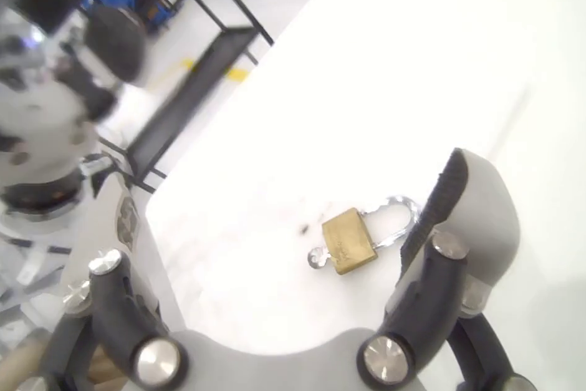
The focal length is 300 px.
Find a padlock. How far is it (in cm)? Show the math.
Position in the image: (350, 247)
Endpoints: (309, 261), (417, 205)
Apparent size = sqrt((417 - 309)**2 + (261 - 205)**2) = 122 px
Actual size ~ 10.2 cm
Distance = focal length * actual size / apparent size = 300 * 10.2 / 122 = 25.1 cm
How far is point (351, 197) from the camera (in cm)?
27.2
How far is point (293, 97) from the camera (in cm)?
41.4
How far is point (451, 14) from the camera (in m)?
0.31
